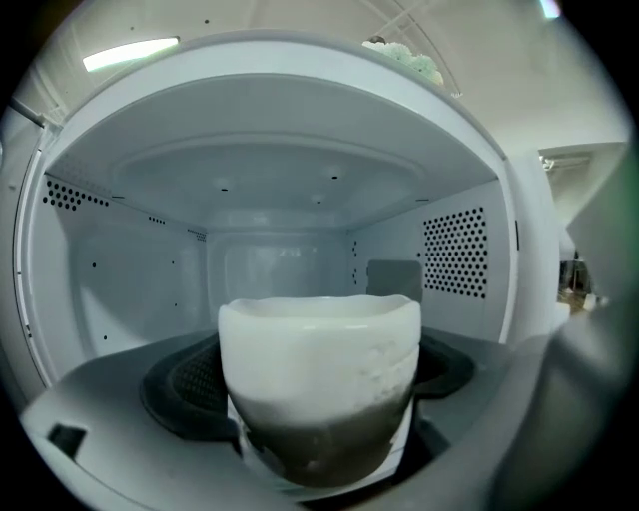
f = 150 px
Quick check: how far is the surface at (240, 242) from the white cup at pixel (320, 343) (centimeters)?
Around 25.8 centimeters.
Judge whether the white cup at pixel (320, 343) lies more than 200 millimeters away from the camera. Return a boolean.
false
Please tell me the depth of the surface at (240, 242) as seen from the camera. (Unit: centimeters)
Approximately 26.3 centimeters.
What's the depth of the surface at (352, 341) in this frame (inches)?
Looks like 2.5 inches.
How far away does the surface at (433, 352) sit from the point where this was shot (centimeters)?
About 6.5 centimeters.
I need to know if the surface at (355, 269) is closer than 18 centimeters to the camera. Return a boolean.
false
